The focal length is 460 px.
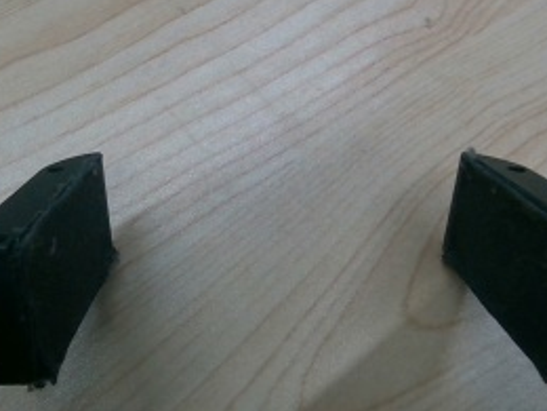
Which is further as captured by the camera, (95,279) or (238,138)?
(238,138)

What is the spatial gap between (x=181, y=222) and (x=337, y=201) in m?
0.040

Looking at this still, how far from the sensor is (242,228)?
116mm

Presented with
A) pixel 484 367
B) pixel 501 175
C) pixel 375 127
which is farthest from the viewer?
pixel 375 127

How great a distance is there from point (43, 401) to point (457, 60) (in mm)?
142

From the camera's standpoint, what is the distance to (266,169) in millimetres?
121

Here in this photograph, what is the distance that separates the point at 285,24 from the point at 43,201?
0.314 feet

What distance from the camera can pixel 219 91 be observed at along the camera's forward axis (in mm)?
129

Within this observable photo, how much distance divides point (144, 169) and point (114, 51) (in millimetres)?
41

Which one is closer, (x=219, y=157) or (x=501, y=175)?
(x=501, y=175)

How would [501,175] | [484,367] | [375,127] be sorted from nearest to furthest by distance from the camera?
[501,175] < [484,367] < [375,127]

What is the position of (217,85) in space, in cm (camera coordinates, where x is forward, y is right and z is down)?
(13.0, -1.6, -3.5)

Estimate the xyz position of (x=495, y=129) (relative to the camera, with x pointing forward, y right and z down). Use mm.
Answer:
(130, 61, -21)

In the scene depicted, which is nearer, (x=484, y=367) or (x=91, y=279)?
(x=91, y=279)

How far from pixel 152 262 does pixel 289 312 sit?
0.116 ft

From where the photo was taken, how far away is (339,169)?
0.123 m

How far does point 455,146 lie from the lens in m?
0.127

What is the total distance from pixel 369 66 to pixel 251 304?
0.077 m

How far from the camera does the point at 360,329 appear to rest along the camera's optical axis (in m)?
0.109

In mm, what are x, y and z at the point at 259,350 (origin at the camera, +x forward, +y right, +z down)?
(106, -3, 33)

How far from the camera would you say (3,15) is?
136 millimetres

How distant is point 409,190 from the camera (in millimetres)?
122

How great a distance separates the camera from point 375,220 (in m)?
0.118
